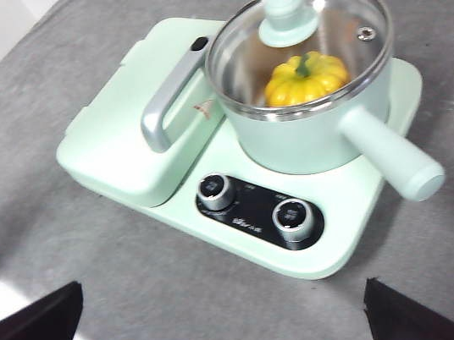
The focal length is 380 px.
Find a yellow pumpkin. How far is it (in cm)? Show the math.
Location: (307, 79)
Endpoints: (263, 90), (343, 66)
Apparent span = sqrt((343 - 263)^2 + (90 - 66)^2) = 84 px
Real span: about 7.6 cm
Depth = focal length * real span / apparent span = 380 * 7.6 / 84 = 34.4 cm
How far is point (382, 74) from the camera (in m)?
0.299
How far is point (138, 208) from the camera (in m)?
0.416
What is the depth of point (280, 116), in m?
0.300
